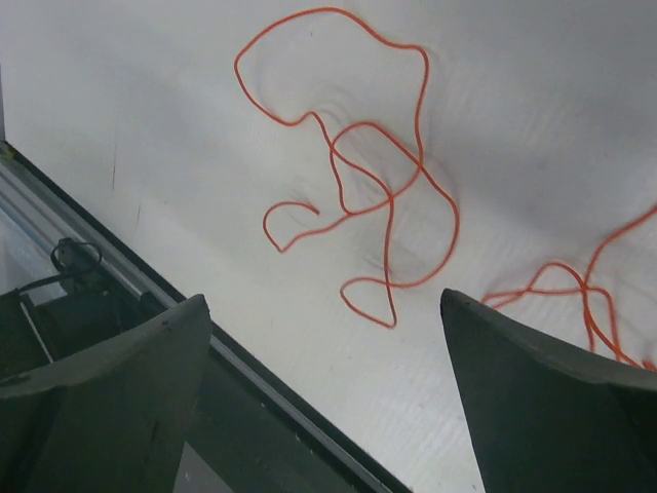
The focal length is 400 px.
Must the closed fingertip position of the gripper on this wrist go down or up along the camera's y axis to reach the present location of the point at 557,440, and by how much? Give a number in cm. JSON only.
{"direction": "down", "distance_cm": 1.7}

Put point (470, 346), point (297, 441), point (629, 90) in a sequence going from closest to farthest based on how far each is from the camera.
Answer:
point (470, 346) < point (629, 90) < point (297, 441)

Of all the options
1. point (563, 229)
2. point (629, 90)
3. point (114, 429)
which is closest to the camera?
point (114, 429)

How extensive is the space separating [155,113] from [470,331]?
29.2cm

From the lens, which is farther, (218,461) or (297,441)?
(218,461)

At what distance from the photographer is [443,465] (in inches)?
10.08

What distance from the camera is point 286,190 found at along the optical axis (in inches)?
10.29

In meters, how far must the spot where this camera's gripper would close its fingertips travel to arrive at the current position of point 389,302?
0.102

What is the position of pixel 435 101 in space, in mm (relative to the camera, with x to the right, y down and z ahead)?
(53, -75, 198)

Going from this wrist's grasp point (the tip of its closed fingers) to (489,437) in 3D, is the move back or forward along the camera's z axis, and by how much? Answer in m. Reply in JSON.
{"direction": "back", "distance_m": 0.044}

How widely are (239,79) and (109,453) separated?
0.235 metres

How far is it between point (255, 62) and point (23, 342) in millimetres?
287

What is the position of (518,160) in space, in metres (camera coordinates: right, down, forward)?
(0.088, -0.043, 0.186)

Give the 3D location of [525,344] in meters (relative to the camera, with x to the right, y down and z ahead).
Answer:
(0.044, 0.021, 0.091)

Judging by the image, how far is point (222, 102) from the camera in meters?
0.270

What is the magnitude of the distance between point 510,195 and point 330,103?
11.1 cm

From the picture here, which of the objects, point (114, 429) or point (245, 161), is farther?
point (245, 161)

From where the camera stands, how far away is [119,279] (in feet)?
1.304

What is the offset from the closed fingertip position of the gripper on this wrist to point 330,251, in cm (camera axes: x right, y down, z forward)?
(0.2, -1.8, 10.7)

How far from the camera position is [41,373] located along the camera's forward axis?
79 mm

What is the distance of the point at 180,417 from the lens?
0.375 ft

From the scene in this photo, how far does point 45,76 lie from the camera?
0.378 m

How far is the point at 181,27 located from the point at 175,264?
0.608 feet

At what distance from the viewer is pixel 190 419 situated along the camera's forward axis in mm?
124

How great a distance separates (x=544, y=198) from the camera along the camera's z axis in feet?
0.606

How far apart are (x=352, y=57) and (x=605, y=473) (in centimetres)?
20.8

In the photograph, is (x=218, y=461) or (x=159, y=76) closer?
(x=159, y=76)
